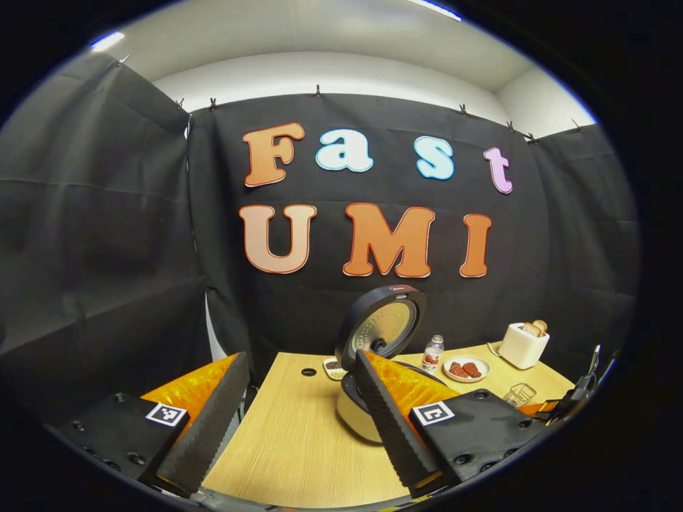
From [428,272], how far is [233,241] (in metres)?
0.853

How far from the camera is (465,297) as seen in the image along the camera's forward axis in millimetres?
919

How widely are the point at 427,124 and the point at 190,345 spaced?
1.556 metres

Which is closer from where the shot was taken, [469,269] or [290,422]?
[290,422]

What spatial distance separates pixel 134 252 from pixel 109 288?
17.2 cm

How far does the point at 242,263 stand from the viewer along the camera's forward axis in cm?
93.0

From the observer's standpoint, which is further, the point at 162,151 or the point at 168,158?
the point at 168,158

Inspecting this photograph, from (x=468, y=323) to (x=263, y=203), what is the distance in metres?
1.121

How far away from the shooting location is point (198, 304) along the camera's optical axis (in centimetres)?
83.9

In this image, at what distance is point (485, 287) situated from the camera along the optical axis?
3.014 feet

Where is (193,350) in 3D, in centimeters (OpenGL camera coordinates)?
(-62.1, -48.0, -75.4)

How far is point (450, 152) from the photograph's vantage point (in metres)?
0.862

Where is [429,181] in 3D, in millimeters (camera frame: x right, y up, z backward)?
(385, 351, -871)

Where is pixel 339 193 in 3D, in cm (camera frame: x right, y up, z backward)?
(-0.3, 27.6, -86.3)

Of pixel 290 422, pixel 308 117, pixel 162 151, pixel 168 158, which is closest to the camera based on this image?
pixel 290 422

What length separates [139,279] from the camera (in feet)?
1.645

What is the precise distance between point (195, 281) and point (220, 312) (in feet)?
0.715

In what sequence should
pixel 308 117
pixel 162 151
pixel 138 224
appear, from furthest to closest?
pixel 308 117
pixel 162 151
pixel 138 224

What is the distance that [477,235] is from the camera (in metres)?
0.895

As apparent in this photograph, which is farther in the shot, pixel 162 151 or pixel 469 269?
pixel 469 269

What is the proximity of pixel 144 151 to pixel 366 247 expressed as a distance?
3.146 ft

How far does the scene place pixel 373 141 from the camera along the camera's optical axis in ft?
2.789

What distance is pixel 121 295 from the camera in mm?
413
